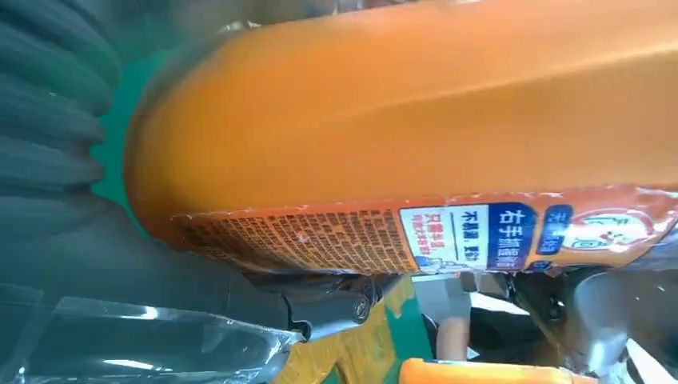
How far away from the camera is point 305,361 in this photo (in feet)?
1.18

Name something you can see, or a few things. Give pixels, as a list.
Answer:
- bottle [400,136]
